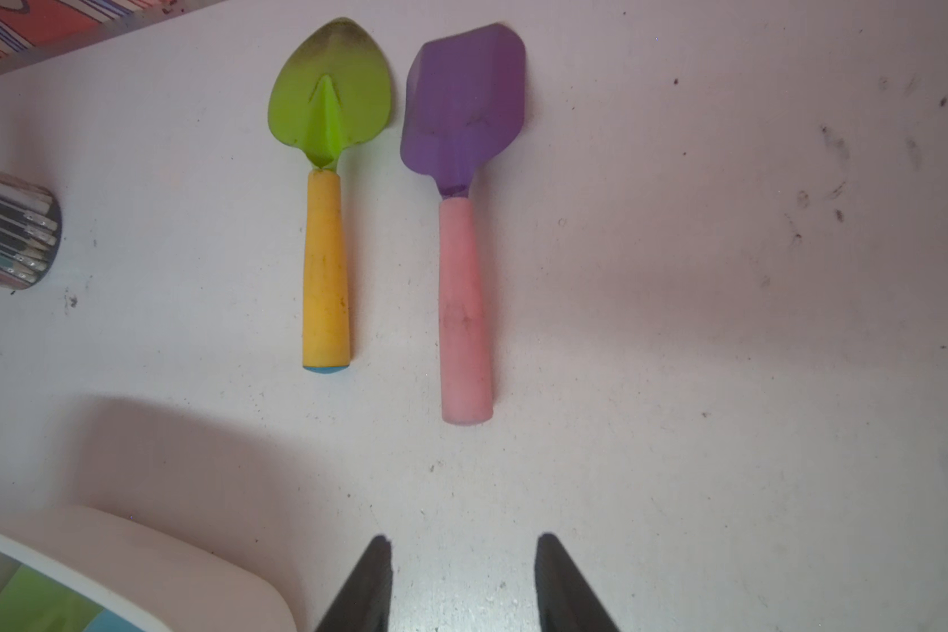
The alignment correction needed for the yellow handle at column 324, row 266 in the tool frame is 7.6cm to the left and 2.9cm up.
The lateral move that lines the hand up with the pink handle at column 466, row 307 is 0.1cm to the right.
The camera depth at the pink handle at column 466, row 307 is 18.1cm.
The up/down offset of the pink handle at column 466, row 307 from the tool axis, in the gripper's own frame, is 2.0cm up.
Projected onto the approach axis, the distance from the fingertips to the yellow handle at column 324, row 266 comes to 14.0cm.
